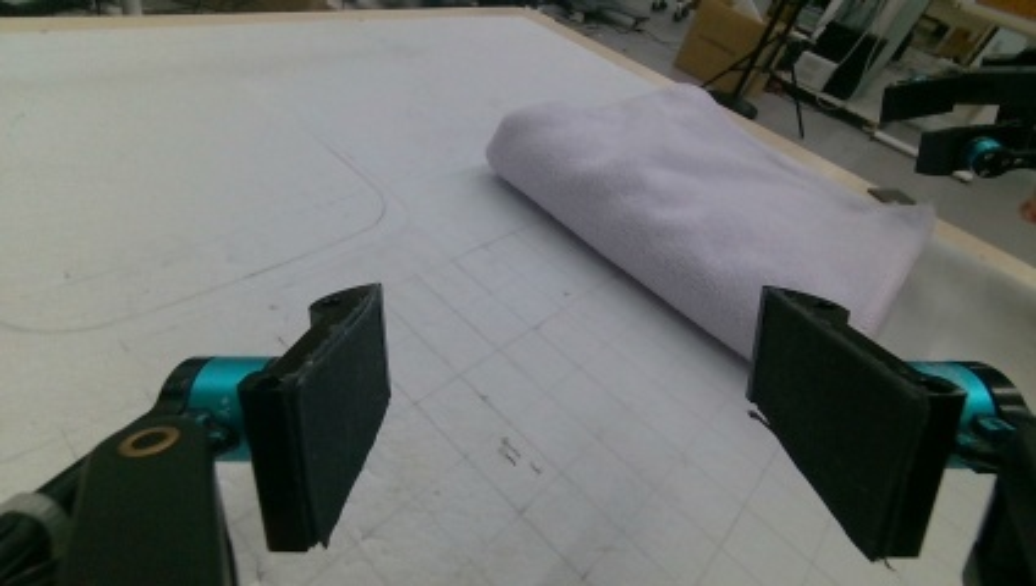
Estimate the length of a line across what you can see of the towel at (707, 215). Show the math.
Actual size ≈ 18.8 cm
Endpoints: (509, 114), (888, 308)
Size in the image = √((888 − 509)² + (308 − 114)²) = 426 px
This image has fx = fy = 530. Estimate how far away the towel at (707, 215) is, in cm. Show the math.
Distance from the camera = focal length × actual size / size in the image = 530 × 18.8 / 426 = 23.4 cm
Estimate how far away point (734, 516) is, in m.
0.164
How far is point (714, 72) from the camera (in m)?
2.688
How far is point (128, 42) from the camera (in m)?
0.301
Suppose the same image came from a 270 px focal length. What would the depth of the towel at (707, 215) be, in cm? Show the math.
Distance from the camera = focal length × actual size / size in the image = 270 × 18.8 / 426 = 11.9 cm
